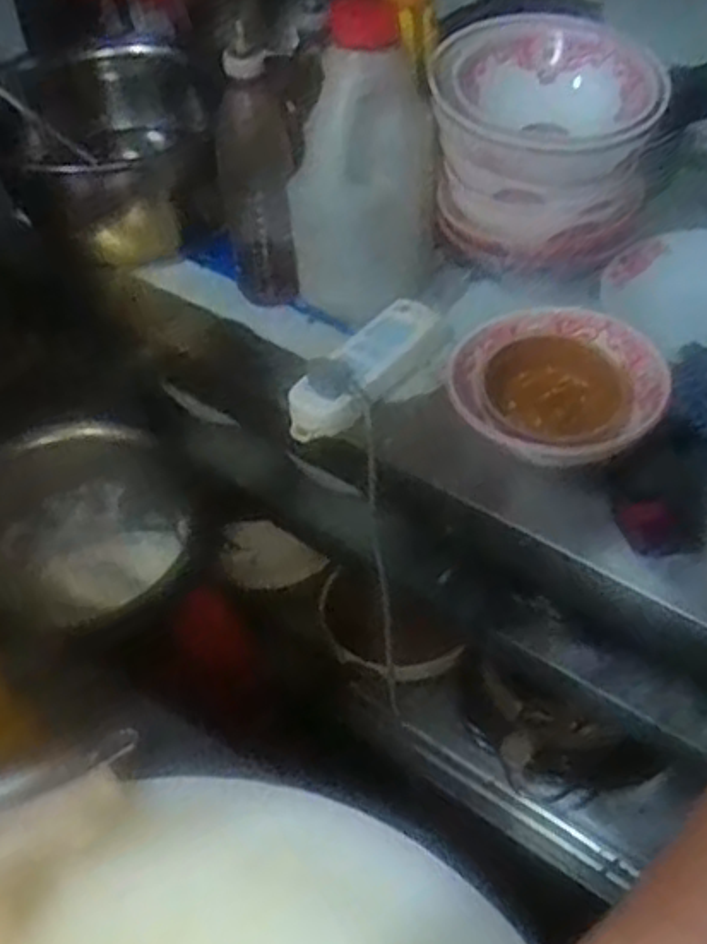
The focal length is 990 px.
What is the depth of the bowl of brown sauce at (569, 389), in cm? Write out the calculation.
Edge pixels: (445, 384), (672, 384)
True span ≈ 18.2 cm
Span in the image = 672 − 445 = 227 px
Depth = focal length × true span / span in the image = 990 × 18.2 / 227 = 79.4 cm
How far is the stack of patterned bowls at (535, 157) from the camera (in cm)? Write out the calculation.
Edge pixels: (548, 13), (548, 271)
True span ≈ 23.3 cm
Span in the image = 271 − 13 = 258 px
Depth = focal length × true span / span in the image = 990 × 23.3 / 258 = 89.4 cm
